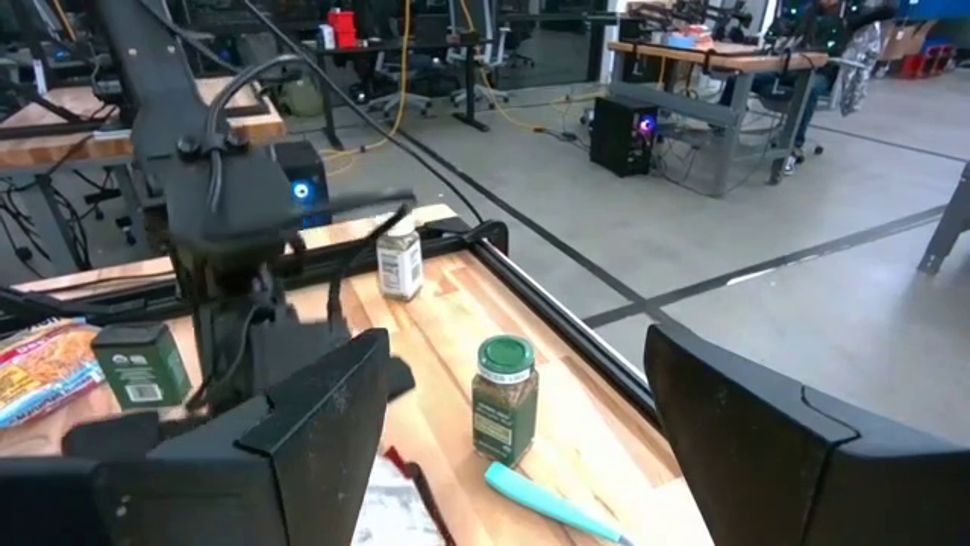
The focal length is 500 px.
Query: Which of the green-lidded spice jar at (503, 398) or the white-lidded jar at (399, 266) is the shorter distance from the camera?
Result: green-lidded spice jar
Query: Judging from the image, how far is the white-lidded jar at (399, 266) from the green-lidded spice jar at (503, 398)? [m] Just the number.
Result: 0.281
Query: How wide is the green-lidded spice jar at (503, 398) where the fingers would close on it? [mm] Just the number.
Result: 53
